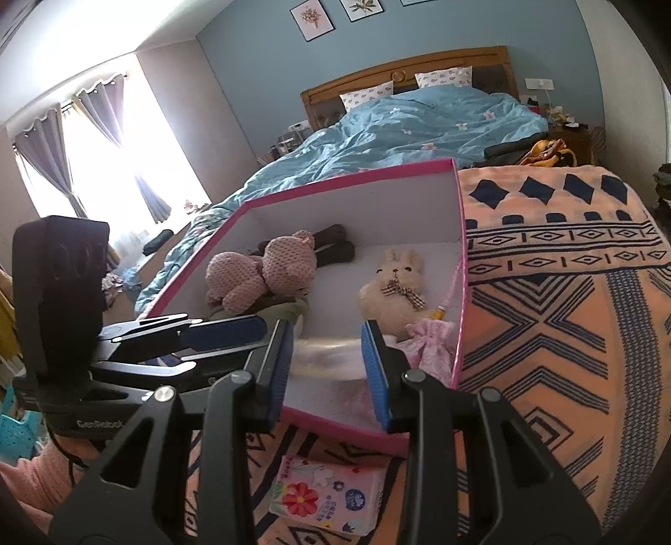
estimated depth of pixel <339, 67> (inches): 66.0
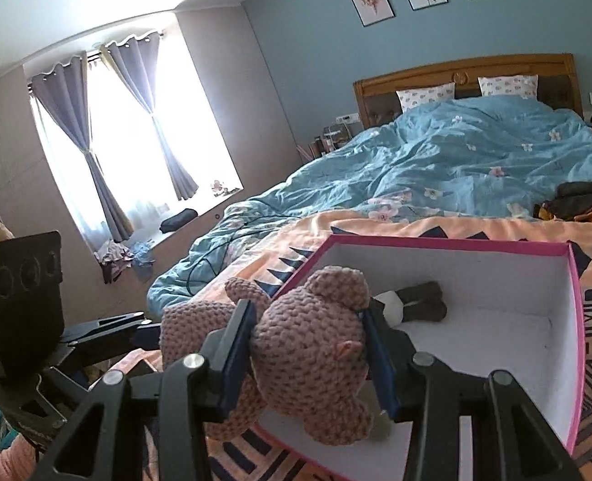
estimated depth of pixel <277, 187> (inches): 54.0
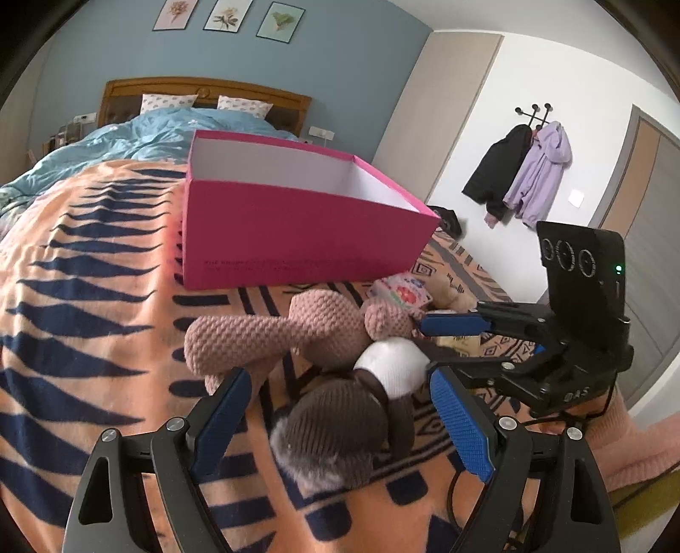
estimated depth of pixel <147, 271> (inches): 7.9
